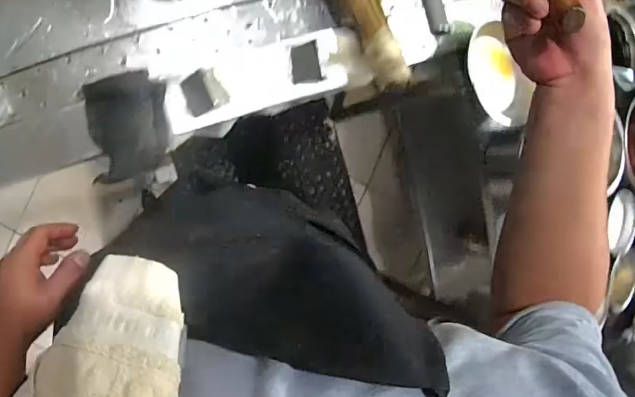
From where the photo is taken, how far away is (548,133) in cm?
35.0

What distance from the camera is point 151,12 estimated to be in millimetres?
596

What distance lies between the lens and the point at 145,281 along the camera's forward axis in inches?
8.72

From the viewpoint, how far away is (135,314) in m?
0.213

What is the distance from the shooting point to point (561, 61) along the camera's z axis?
319 millimetres

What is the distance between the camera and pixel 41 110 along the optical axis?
0.553 metres

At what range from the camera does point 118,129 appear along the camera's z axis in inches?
21.30

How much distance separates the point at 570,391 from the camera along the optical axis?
0.221 meters
